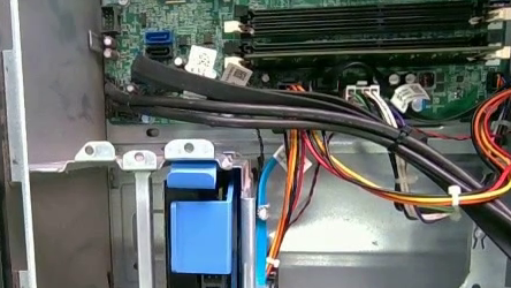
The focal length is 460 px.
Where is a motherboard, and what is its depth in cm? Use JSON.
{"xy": [325, 7], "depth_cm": 27.1}
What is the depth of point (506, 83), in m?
0.254
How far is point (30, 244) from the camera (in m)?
0.161
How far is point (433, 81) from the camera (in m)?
0.269
